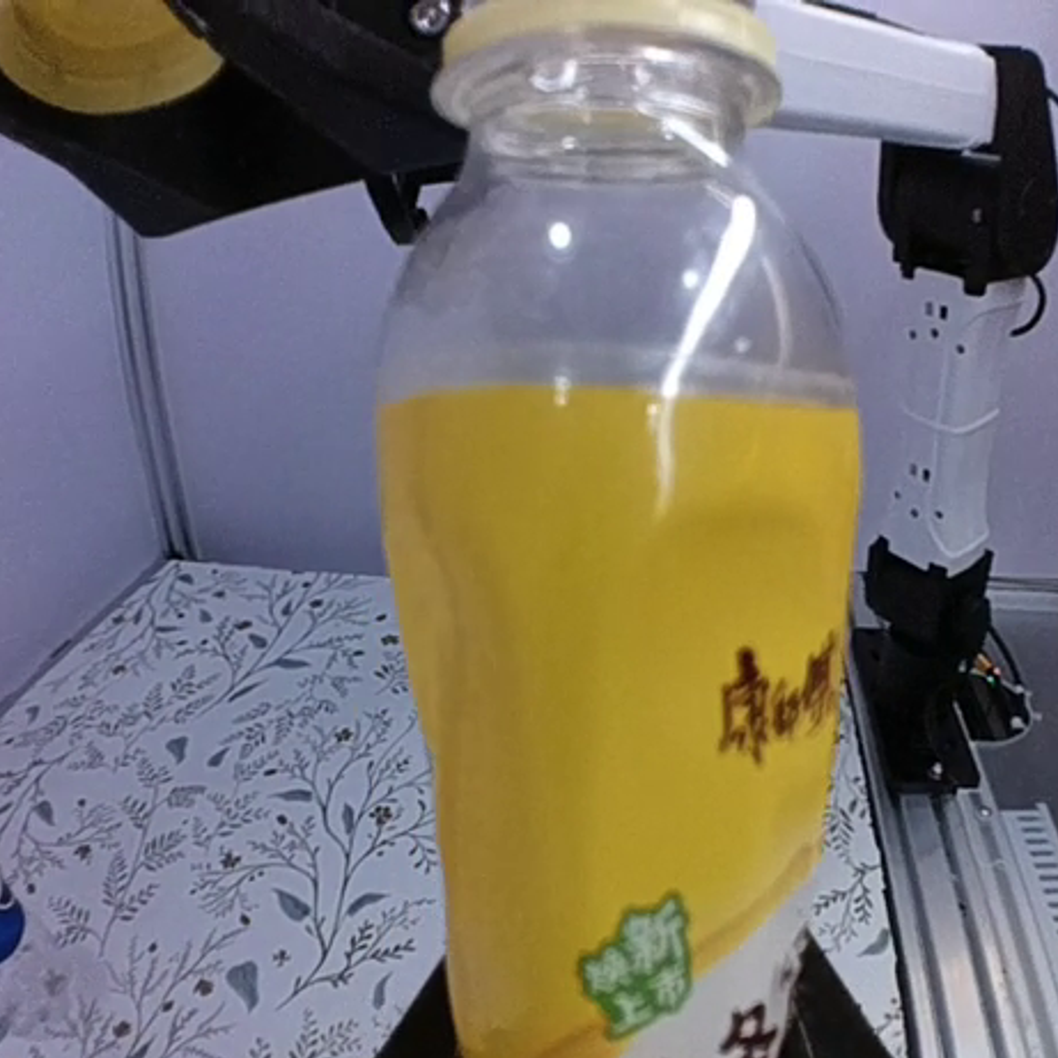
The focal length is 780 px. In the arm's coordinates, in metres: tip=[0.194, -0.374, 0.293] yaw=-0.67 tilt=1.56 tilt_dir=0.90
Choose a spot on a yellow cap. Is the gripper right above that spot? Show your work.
Yellow cap: at (726, 35)
Spot straight below the gripper: (632, 937)
Offset right in the picture: about 0.005 m
Offset up in the picture: about 0.009 m
Picture right, in the arm's axes = (cos(yaw), sin(yaw)) = (cos(-0.67), sin(-0.67)) = (0.784, -0.621)
Picture up, in the arm's axes = (-sin(yaw), cos(yaw)) = (0.621, 0.784)
Move = offset right * picture right + offset up * picture up = 0.005 * (0.784, -0.621) + 0.009 * (0.621, 0.784) = (0.010, 0.004) m
Goal = tip + move = (0.194, -0.374) + (0.010, 0.004) = (0.204, -0.370) m
Length of the move = sqrt(0.010^2 + 0.004^2) = 0.011 m
Lined up (within 0.02 m)? 0.011 < 0.02, so yes
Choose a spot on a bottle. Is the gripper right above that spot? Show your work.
Bottle: at (620, 411)
Spot straight below the gripper: (632, 937)
Offset right in the picture: about -0.003 m
Offset up in the picture: about -0.017 m (as if seen from straight overhead; perspective puts the point's pixel above the landing spot)
Picture right, in the arm's axes = (cos(yaw), sin(yaw)) = (cos(-0.67), sin(-0.67)) = (0.784, -0.621)
Picture up, in the arm's axes = (-sin(yaw), cos(yaw)) = (0.621, 0.784)
Move = offset right * picture right + offset up * picture up = -0.003 * (0.784, -0.621) + (-0.017) * (0.621, 0.784) = (-0.013, -0.011) m
Goal = tip + move = (0.194, -0.374) + (-0.013, -0.011) = (0.181, -0.385) m
Length of the move = sqrt((-0.013)^2 + (-0.011)^2) = 0.017 m
Lined up (within 0.02 m)? 0.017 < 0.02, so yes
